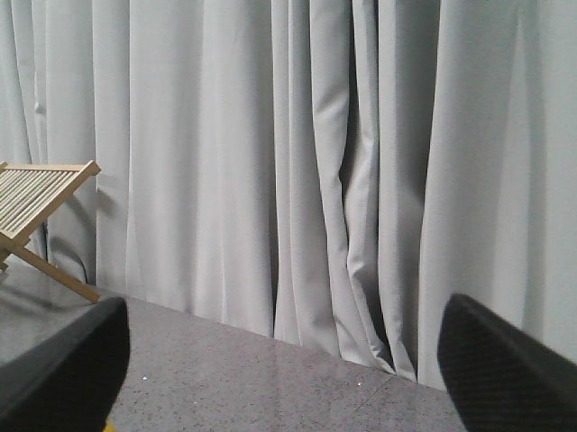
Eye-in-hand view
Along the viewing direction, how far away is point [124, 29] (centimetres)? A rough figure will do.
83
checking depth order, point [400, 211] or point [136, 73] nearer the camera?
point [400, 211]
How do point [98, 227] and point [69, 369] compare, which is closer to the camera?
point [69, 369]
Distance of point [292, 229] from the lens (centimetres)? A rough figure will do.
62
What's the z-distance of point [33, 152] from the camera (centimetres)? A rough figure will do.
105
How far is point [98, 227] from point [292, 229] (centimetres)? A rough figure will do.
51
In three-dimensional space, how far apart are point [124, 29] and point [33, 152] (centimetres)? A rough figure will do.
42
